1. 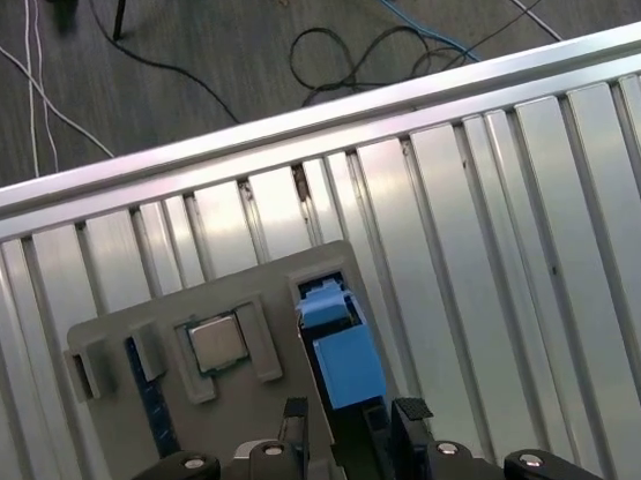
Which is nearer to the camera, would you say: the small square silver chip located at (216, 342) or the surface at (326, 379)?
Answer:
The surface at (326, 379)
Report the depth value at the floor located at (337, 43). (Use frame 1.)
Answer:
46.8 inches
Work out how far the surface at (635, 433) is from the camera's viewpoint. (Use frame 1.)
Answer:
12.8 inches
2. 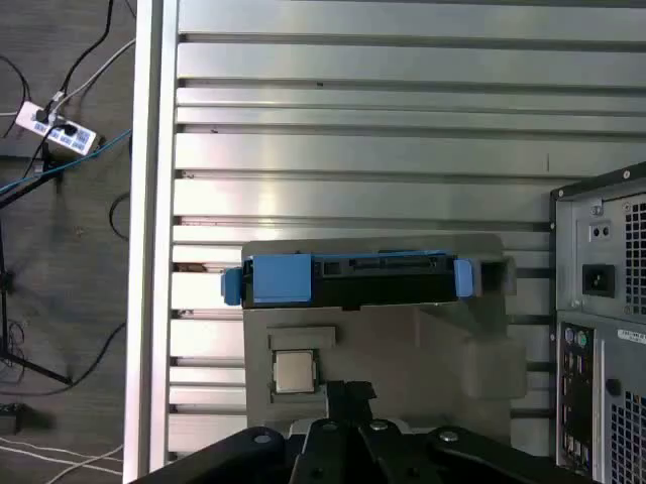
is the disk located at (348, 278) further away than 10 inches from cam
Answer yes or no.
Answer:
No
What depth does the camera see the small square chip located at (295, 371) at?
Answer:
12.6 inches
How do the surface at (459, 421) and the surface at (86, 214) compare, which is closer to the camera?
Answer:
The surface at (459, 421)
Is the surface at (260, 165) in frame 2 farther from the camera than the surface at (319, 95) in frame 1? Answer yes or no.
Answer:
No
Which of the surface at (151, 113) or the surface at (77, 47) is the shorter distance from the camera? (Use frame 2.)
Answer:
The surface at (151, 113)
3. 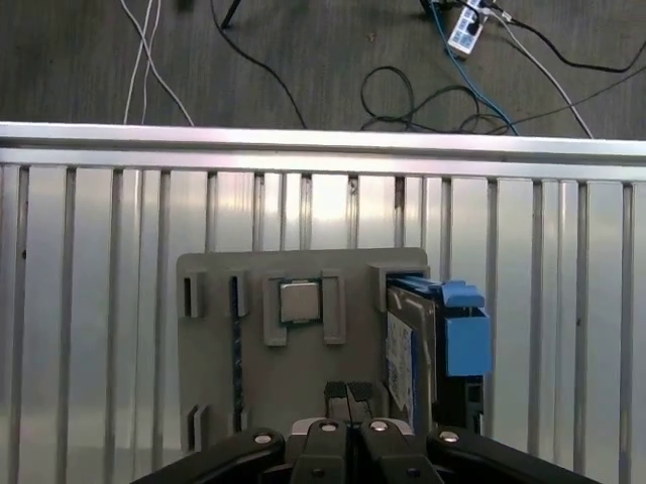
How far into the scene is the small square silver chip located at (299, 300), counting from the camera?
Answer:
12.6 inches
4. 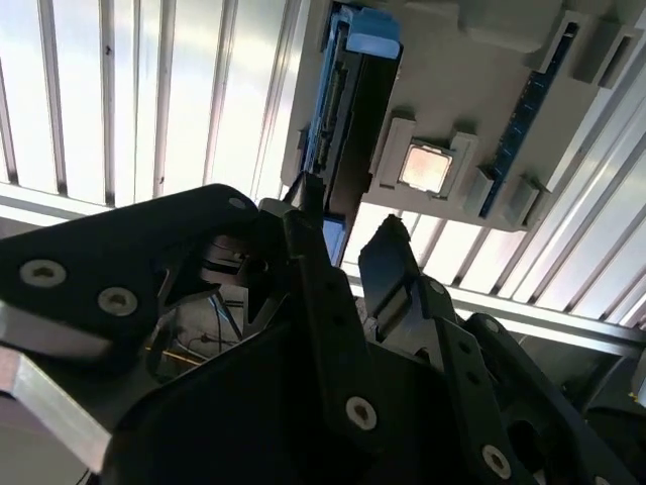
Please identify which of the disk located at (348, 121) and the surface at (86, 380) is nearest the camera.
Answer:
The surface at (86, 380)
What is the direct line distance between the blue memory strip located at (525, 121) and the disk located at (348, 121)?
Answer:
7.1 inches
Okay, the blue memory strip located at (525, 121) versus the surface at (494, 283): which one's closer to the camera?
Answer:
The blue memory strip located at (525, 121)
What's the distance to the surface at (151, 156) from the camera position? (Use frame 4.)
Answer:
12.6 inches
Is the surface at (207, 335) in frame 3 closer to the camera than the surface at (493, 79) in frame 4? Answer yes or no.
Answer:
No
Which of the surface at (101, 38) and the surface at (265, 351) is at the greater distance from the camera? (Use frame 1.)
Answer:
The surface at (101, 38)
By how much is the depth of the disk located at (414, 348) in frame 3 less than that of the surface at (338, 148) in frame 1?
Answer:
4.4 inches
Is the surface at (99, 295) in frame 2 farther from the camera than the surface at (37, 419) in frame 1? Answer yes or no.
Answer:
Yes
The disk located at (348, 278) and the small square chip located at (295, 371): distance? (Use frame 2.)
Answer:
6.4 inches
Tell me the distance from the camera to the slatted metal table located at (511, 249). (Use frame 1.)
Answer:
12.9 inches
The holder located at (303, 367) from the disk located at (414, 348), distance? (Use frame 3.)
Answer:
5.3 inches
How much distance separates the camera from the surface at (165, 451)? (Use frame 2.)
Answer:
13.2 inches
